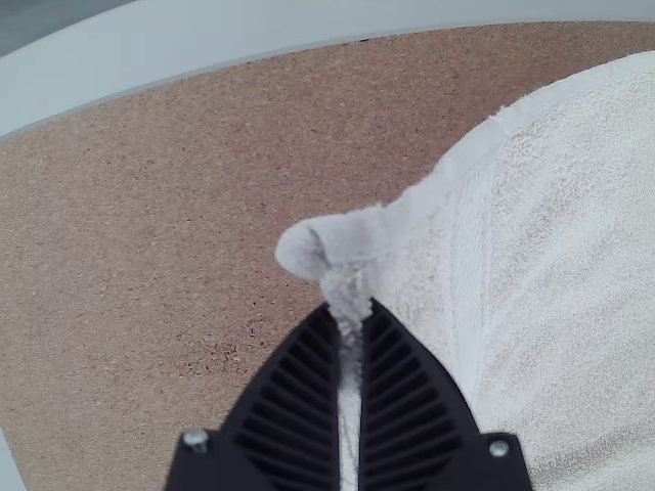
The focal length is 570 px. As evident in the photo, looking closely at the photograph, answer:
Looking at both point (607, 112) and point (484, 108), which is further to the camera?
point (484, 108)

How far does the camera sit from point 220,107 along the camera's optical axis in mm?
224

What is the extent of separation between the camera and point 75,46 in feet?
0.703

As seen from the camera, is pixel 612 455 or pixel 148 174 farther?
pixel 148 174

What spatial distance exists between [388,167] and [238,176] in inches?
2.45

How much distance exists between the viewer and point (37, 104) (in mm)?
214

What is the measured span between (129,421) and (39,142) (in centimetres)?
13.3

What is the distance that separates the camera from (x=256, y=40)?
226mm

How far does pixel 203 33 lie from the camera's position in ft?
0.730

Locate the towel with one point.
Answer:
(573, 247)

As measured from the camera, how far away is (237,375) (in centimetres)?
23.0

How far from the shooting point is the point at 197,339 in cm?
22.7

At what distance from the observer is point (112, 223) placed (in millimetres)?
220

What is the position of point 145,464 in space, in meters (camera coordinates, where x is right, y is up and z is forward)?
(-0.095, -0.096, 0.226)

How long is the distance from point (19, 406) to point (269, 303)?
13.8cm

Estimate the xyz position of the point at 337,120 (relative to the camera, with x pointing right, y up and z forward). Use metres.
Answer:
(-0.007, 0.056, 0.231)

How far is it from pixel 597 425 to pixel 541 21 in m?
0.187

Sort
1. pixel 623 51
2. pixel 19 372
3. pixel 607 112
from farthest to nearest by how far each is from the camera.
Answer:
pixel 623 51
pixel 19 372
pixel 607 112
